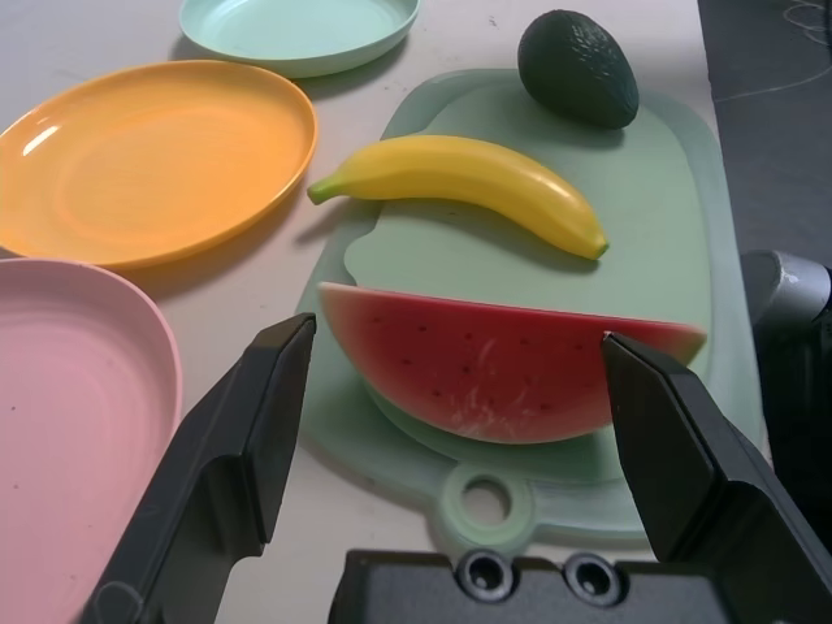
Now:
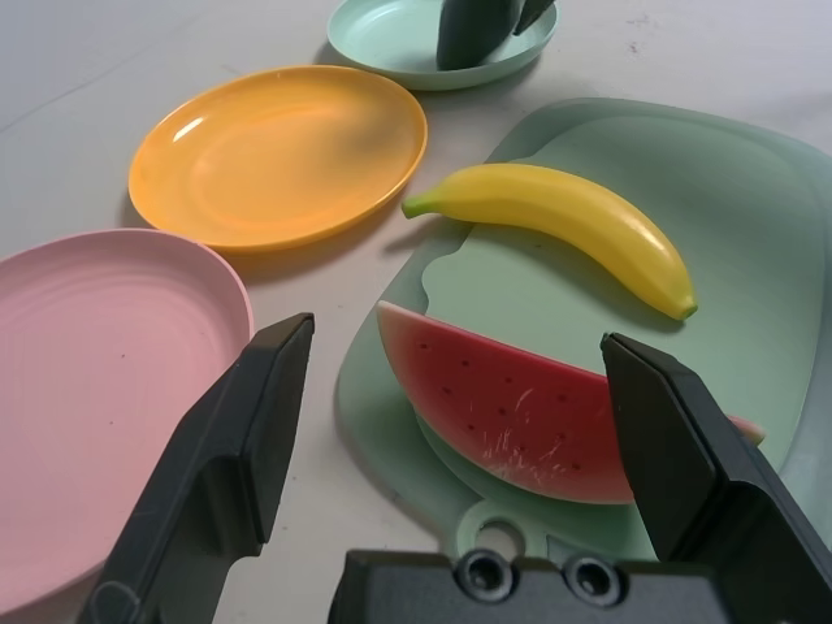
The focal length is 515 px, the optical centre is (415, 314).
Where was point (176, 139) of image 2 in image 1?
[25, 154]
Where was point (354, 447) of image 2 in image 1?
[313, 445]
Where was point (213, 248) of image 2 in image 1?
[104, 267]
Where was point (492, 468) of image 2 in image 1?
[463, 430]
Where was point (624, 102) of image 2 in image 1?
[499, 69]
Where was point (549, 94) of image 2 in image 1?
[426, 70]
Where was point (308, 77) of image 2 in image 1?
[173, 74]
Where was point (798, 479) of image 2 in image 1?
[723, 379]
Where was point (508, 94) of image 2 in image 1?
[385, 74]
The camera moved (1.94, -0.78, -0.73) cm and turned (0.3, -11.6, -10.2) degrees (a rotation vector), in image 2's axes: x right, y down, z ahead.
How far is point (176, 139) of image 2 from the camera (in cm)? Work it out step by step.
Same point in image 1: (25, 154)
Lens distortion: small
Corrected for the turn = (25, 154) rotated by (-0.3, 11.6, 10.2) degrees = (198, 124)
Disparity in x = 198 - 176 = 22 px
Pixels from centre = 198 - 415 = -217 px
Depth = (focal length * move right - pixels from centre * move ahead) / disparity = (515 * 1.94 - (-217) * (-0.73)) / 22 = (999.1 - 158.41) / 22 = 840.69 / 22 = 38.2 cm
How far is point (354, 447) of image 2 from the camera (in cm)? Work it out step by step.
Same point in image 1: (313, 445)
Lens distortion: small
Corrected for the turn = (313, 445) rotated by (-0.3, 11.6, 10.2) degrees = (397, 434)
Disparity in x = 397 - 354 = 43 px
Pixels from centre = 397 - 415 = -18 px
Depth = (focal length * move right - pixels from centre * move ahead) / disparity = (515 * 1.94 - (-18) * (-0.73)) / 43 = (999.1 - 13.14) / 43 = 985.96 / 43 = 22.9 cm
